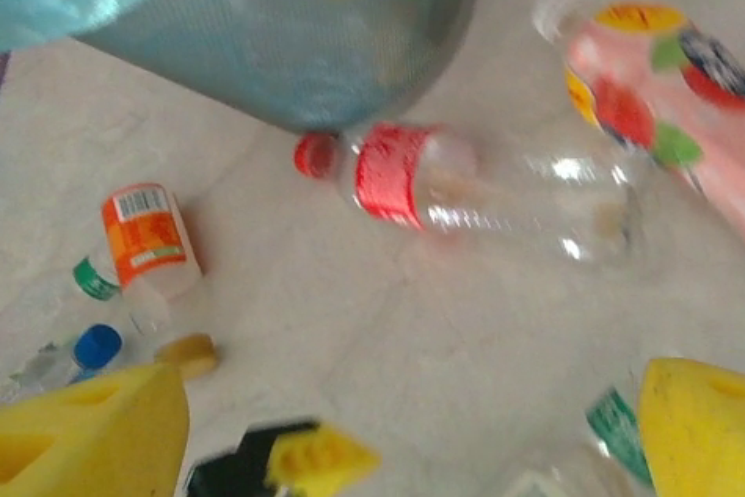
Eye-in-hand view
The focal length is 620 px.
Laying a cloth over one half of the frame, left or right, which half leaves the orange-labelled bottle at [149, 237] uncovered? right
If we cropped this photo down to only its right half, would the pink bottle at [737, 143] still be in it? yes
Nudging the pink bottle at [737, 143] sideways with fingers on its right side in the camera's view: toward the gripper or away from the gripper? toward the gripper
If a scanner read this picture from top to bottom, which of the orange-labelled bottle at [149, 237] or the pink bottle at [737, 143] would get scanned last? the orange-labelled bottle
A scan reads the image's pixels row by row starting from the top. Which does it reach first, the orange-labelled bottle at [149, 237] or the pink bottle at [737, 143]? the pink bottle
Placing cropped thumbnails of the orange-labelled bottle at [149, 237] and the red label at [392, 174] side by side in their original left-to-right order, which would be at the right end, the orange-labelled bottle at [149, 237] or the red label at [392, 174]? the red label
